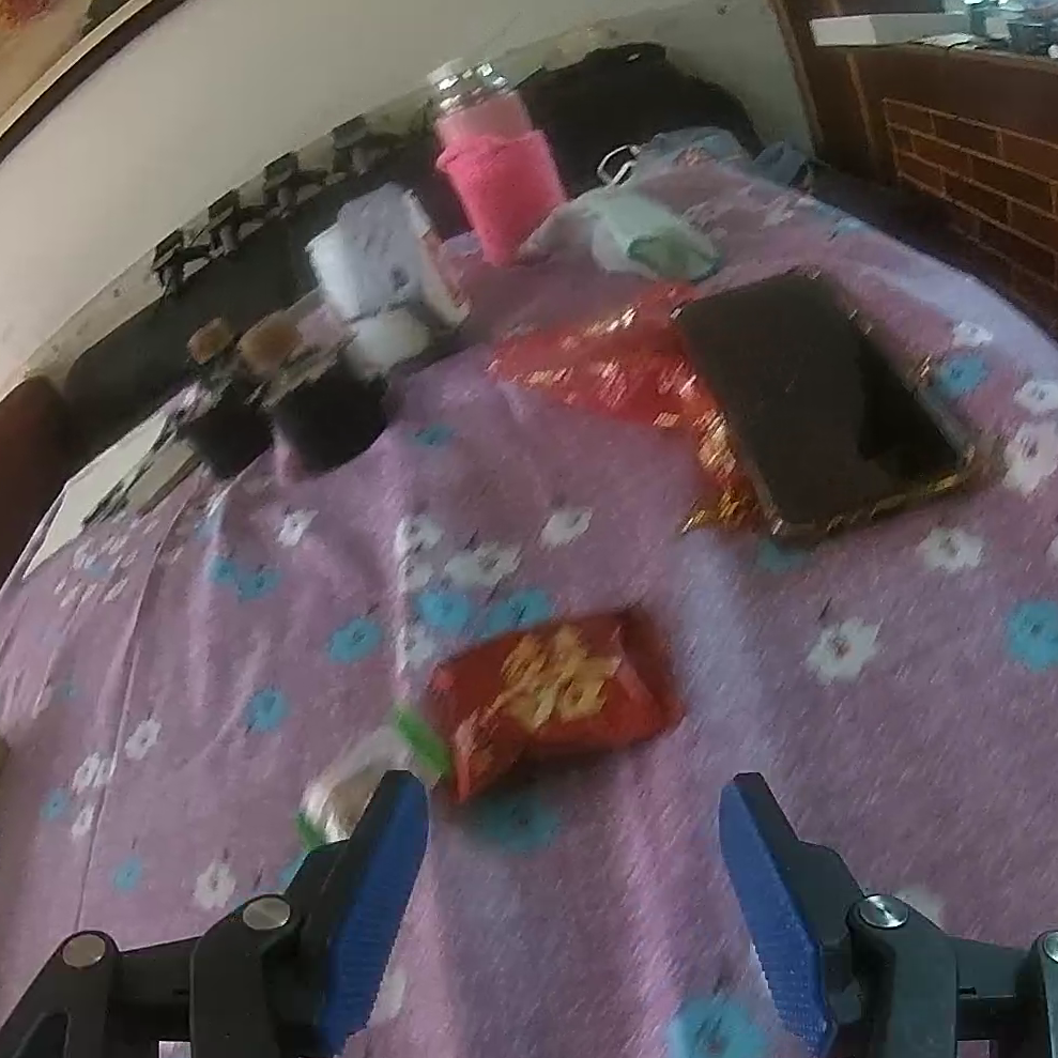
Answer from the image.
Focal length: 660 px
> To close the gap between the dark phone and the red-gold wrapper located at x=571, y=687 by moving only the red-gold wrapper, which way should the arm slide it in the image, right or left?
right
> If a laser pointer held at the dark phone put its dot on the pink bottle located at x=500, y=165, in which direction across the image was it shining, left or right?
left
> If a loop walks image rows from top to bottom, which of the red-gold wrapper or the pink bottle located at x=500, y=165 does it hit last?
the red-gold wrapper
